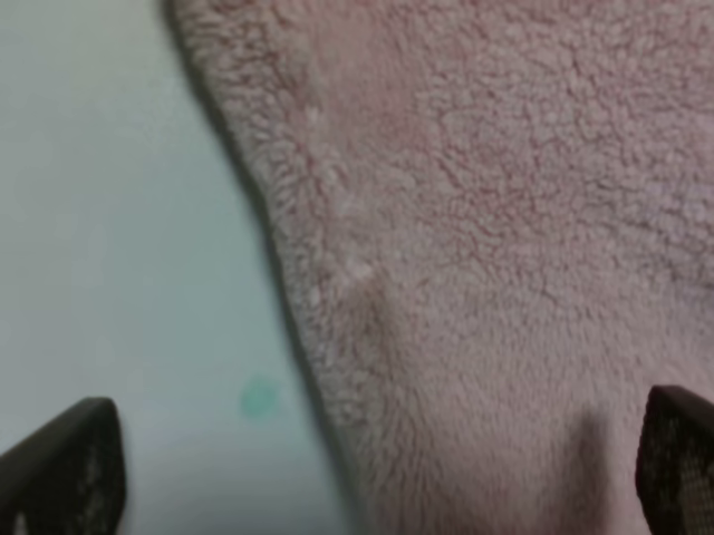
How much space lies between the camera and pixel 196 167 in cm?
13.0

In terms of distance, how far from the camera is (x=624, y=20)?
0.418ft

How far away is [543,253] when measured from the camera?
13.4cm

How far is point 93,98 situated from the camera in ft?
0.41

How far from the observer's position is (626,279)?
0.14m

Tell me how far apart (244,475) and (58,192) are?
2.69 inches

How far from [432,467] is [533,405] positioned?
24 millimetres

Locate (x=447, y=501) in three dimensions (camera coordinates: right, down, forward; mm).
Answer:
(18, 47, 139)

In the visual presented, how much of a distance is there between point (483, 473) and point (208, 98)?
0.09 metres

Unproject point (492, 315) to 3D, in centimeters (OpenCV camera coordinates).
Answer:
(2.7, 0.9, 13.6)

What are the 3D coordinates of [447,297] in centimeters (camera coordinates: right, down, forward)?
(1.7, 0.5, 13.3)

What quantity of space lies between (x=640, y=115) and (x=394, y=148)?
1.89 inches

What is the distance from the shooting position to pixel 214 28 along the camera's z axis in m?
0.12

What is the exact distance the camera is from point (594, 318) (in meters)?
0.14

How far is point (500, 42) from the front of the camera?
12.4 centimetres

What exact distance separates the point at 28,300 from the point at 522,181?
9.6 cm

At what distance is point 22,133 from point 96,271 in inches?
1.10

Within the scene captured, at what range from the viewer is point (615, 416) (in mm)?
143
